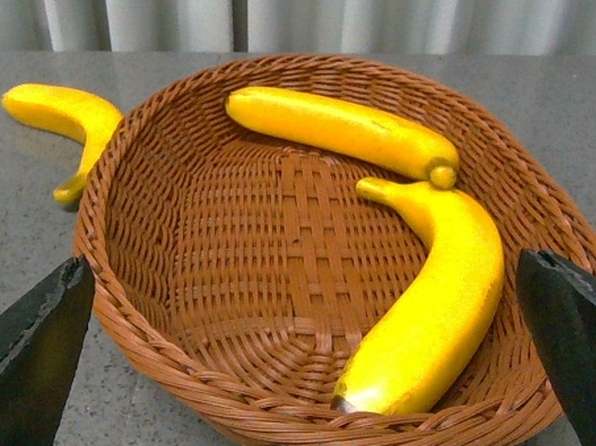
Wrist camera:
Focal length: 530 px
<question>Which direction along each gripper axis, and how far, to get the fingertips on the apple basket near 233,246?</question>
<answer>17 mm left, 146 mm down, 175 mm forward.</answer>
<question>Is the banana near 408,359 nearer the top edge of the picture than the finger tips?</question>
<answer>No.</answer>
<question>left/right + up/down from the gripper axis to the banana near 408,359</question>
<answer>58 mm right, 112 mm down.</answer>
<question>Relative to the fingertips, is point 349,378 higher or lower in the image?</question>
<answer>Lower.</answer>
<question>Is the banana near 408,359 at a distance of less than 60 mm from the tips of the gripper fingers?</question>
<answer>No.</answer>
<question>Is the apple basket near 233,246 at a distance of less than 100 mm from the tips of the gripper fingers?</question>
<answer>No.</answer>
